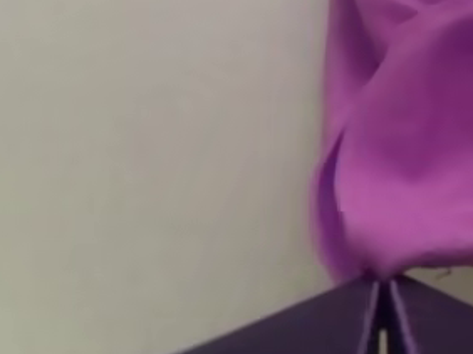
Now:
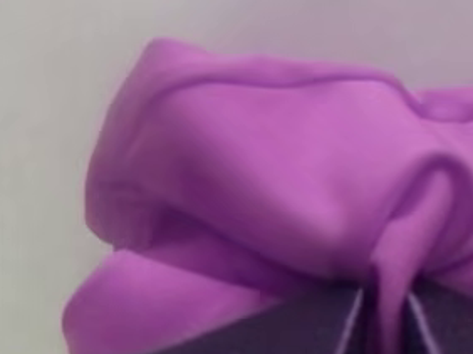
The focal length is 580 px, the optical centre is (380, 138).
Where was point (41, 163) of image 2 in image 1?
out of view
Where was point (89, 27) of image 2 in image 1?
out of view
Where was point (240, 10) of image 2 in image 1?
out of view
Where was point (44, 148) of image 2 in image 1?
out of view
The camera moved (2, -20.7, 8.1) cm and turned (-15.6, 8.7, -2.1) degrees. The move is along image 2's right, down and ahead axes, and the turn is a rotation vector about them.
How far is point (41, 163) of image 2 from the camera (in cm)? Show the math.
Match in image 1: out of view, so can't triangulate
Estimated depth ~ 17.4 cm
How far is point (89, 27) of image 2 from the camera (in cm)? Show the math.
Match in image 1: out of view, so can't triangulate
Estimated depth ~ 18.7 cm
